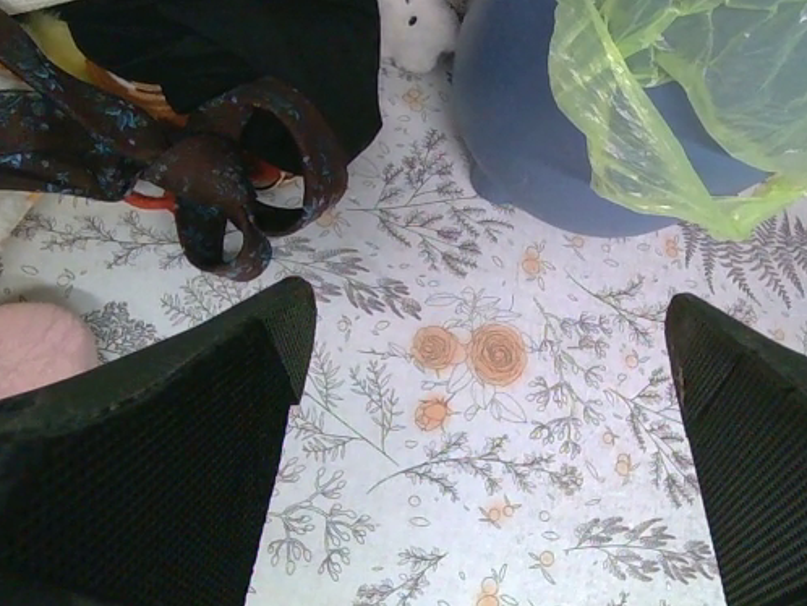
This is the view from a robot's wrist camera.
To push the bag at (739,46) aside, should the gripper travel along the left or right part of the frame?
right
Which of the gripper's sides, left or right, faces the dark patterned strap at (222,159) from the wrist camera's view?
left
